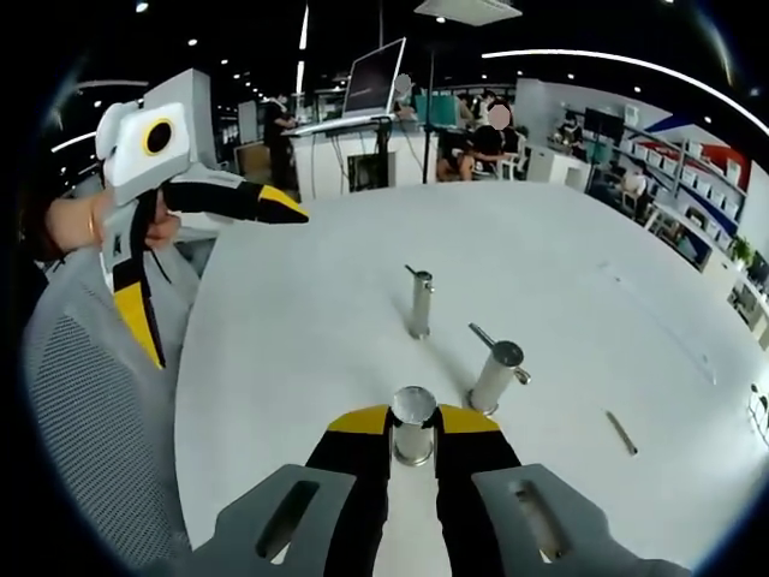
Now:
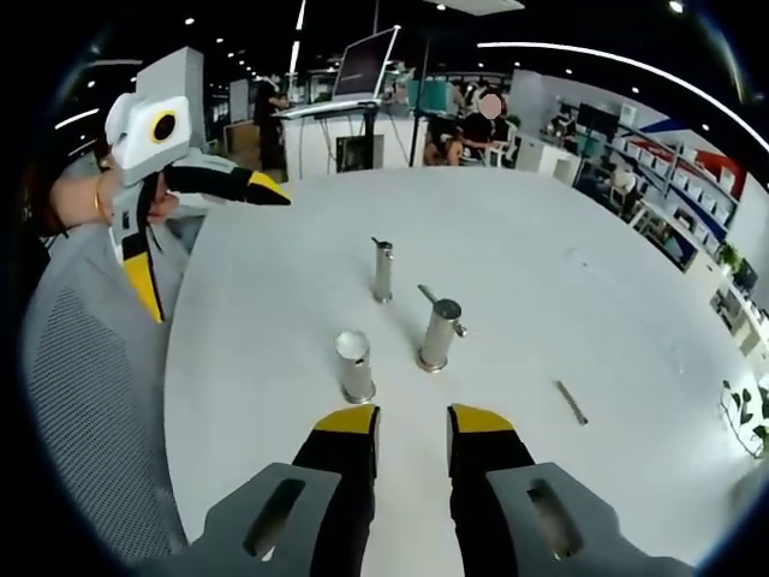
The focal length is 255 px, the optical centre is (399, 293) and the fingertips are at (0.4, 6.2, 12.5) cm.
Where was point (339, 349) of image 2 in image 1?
[395, 409]
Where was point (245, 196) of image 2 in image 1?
[256, 215]
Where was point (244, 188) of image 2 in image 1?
[254, 204]
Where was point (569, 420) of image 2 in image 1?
[619, 451]
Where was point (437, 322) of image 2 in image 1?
[498, 369]
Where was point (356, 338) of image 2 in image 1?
[417, 397]
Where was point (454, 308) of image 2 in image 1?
[516, 352]
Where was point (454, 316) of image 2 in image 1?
[517, 362]
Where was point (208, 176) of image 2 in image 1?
[213, 192]
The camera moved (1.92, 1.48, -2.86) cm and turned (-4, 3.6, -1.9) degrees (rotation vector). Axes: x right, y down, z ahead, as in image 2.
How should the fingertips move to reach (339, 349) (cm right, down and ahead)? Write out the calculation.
Same point in image 1: (395, 409)
Lens distortion: too large to triangulate
Depth by eye ≈ 13.6 cm
Right of the camera ≈ -3.3 cm
Down from the camera ≈ 3.1 cm
Offset = (right, down, depth) - fingertips = (-3.3, 3.1, 13.6) - (0.4, 6.2, 12.5) = (-3.7, -3.1, 1.1) cm
Between the fingers? no
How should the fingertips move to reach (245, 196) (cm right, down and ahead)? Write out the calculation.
Same point in image 1: (256, 215)
Lens distortion: too large to triangulate
Depth by eye ≈ 19.4 cm
Right of the camera ≈ -14.4 cm
Down from the camera ≈ -9.0 cm
Offset = (right, down, depth) - fingertips = (-14.4, -9.0, 19.4) - (0.4, 6.2, 12.5) = (-14.8, -15.2, 6.9) cm
Between the fingers? no
